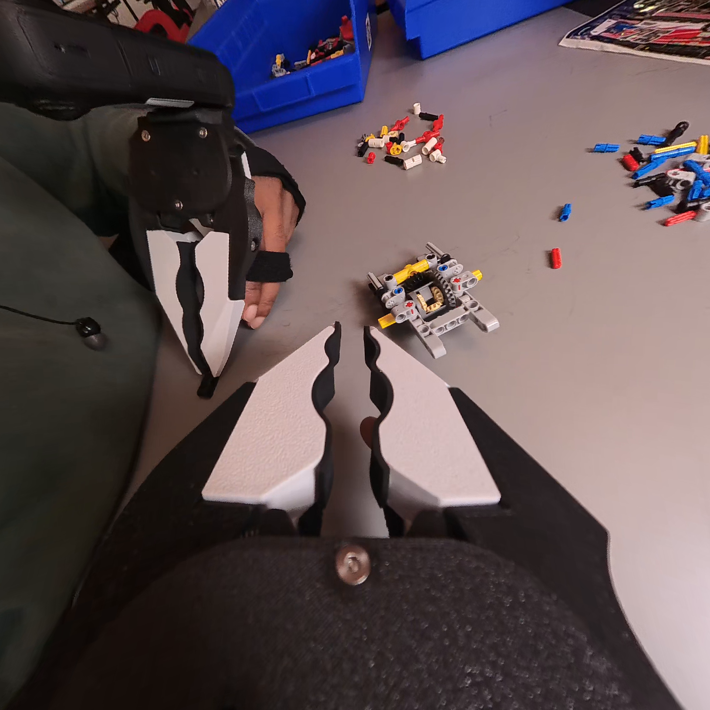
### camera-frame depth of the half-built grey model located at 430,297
Approx. 19.6 centimeters.

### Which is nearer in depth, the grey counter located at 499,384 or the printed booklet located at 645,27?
The grey counter.

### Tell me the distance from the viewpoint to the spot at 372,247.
Approx. 25.5 centimeters.

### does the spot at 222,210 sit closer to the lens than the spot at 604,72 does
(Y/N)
Y.

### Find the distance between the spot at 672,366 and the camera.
Approx. 15.4 centimeters.

